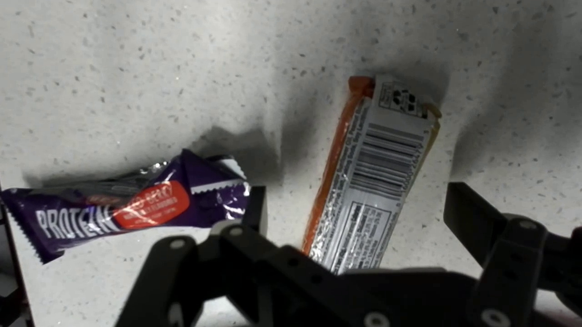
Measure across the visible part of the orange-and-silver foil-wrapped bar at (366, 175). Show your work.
Physical size ≈ 4.0 cm
Endpoints: (326, 164), (410, 188)
Size in pixels = √((410 − 326)² + (188 − 164)²) = 87 px
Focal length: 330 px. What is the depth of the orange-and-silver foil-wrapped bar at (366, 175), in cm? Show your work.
Distance = focal length × physical size ÷ size in pixels = 330 × 4.0 ÷ 87 = 15.2 cm
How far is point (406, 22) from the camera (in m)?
0.153
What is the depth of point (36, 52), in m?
0.173
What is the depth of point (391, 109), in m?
0.143
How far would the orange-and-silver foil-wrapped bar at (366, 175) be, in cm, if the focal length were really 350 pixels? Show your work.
Distance = focal length × physical size ÷ size in pixels = 350 × 4.0 ÷ 87 = 16.1 cm
